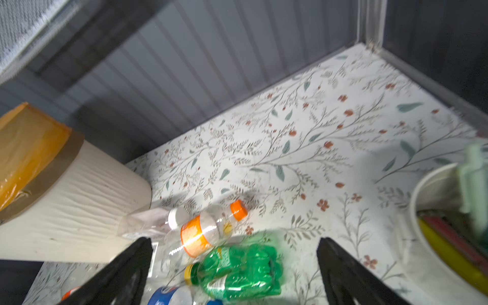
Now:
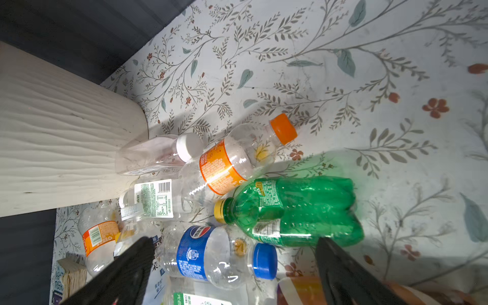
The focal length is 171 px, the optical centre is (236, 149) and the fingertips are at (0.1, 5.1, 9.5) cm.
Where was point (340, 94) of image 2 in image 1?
[276, 191]
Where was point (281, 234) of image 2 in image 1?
[225, 287]
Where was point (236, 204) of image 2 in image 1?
[201, 266]
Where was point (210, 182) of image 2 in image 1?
[185, 244]
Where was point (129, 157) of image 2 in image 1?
[130, 223]
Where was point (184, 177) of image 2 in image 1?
[168, 240]
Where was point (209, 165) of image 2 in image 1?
[187, 230]
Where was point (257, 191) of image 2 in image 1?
[217, 255]
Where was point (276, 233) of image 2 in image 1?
[222, 286]
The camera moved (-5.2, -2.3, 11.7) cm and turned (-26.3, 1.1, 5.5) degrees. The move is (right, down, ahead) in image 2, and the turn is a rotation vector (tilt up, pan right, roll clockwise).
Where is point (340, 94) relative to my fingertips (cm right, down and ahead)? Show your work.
In image 1: (276, 191)
Lens distortion: small
Without the rotation = (276, 191) rotated by (26.3, -1.1, -5.5) degrees = (272, 107)
Parallax in x = 272 - 340 = -68 px
Pixels from centre = 272 - 236 = 36 px
Depth = (focal length × move right - pixels from centre × move ahead) / parallax = (171 × (-5.2) - 36 × 11.7) / (-68) = (-889.2 - 421.2) / (-68) = -1310.4 / (-68) = 19.3 cm
Right of the camera ≈ 11.7 cm
Down from the camera ≈ -5.8 cm
From the fingertips = (right, down, depth) - fingertips = (11.7, -5.8, 19.3) - (0.1, 5.1, 9.5) = (11.6, -10.9, 9.8) cm
If I closed now, would that point be between the fingertips? no
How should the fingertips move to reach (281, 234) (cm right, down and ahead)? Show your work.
In image 1: (225, 287)
Lens distortion: small
Without the rotation = (225, 287) rotated by (26.3, -1.1, -5.5) degrees = (232, 188)
Parallax in x = 232 - 281 = -49 px
Pixels from centre = 232 - 236 = -4 px
Depth = (focal length × move right - pixels from centre × move ahead) / parallax = (171 × (-5.2) - (-4) × 11.7) / (-49) = (-889.2 - (-46.8)) / (-49) = -842.4 / (-49) = 17.2 cm
Right of the camera ≈ 4.5 cm
Down from the camera ≈ 8.0 cm
From the fingertips = (right, down, depth) - fingertips = (4.5, 8.0, 17.2) - (0.1, 5.1, 9.5) = (4.4, 2.9, 7.7) cm
If I closed now, would that point be between the fingertips? no
